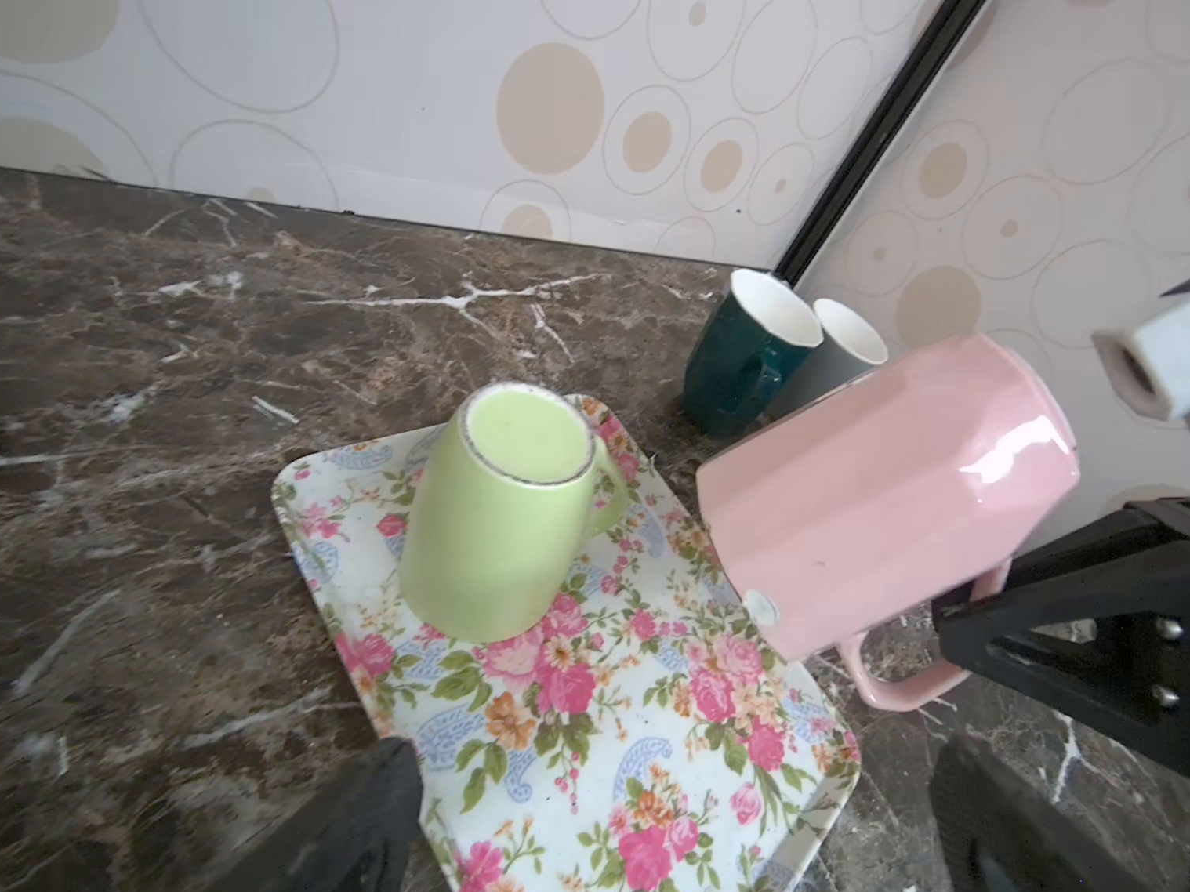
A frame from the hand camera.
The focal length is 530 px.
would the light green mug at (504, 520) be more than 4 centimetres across yes
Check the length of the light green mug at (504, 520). about 12.1 centimetres
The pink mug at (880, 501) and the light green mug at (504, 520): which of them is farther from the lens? the light green mug
